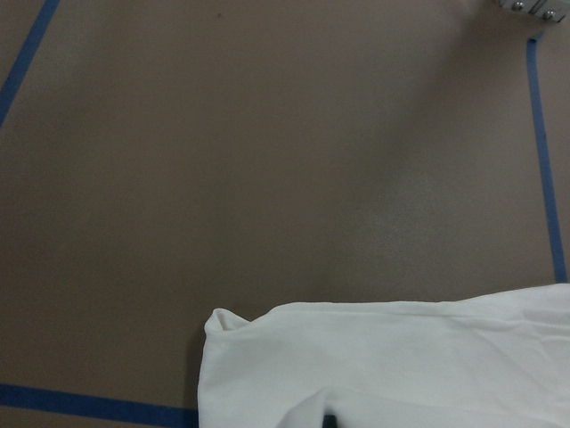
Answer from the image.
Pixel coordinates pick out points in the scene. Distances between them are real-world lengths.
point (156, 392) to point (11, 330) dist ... 8.5 centimeters
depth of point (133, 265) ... 24.6 centimeters
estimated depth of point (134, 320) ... 23.6 centimeters
